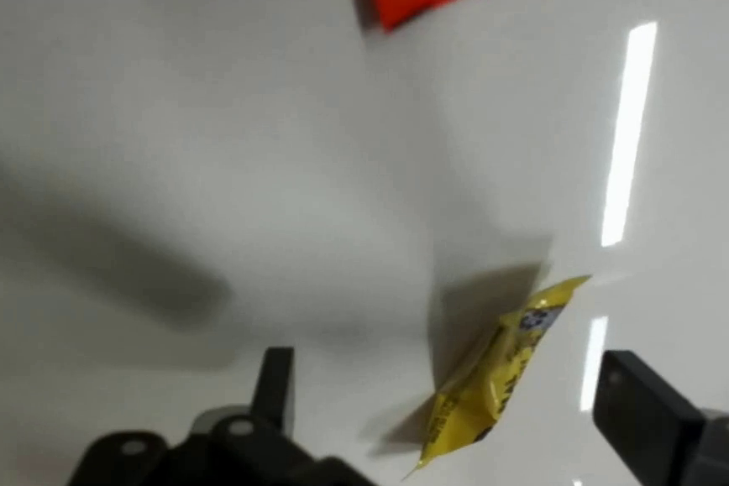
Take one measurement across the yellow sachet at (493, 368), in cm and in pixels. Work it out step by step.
Real span ≈ 1.8 cm
Edge pixels: (471, 350), (515, 386)
Apparent span = √((515 − 471)² + (386 − 350)²) = 57 px
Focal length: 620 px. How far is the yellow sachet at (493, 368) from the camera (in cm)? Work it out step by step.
Depth = focal length × real span / apparent span = 620 × 1.8 / 57 = 19.6 cm
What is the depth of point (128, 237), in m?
0.139
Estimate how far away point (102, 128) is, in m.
0.119
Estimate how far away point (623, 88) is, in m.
0.136
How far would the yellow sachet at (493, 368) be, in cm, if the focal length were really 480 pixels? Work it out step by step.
Depth = focal length × real span / apparent span = 480 × 1.8 / 57 = 15.2 cm
